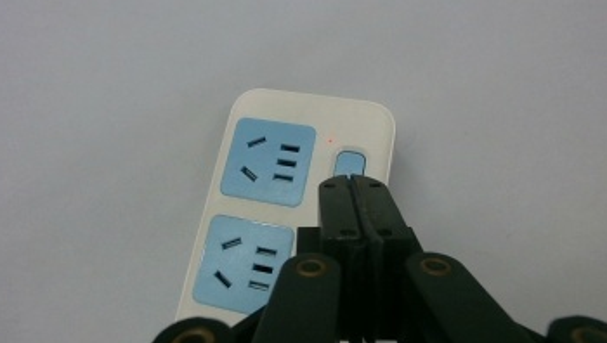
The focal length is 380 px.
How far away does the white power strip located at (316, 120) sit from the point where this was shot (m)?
It's 0.156m away.

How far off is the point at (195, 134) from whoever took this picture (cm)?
Around 19.7cm.

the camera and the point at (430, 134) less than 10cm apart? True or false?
false

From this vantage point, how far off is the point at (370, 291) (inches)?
Its depth is about 3.1in.

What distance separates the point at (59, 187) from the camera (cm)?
I'd say 20.1cm.

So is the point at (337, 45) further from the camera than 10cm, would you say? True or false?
true

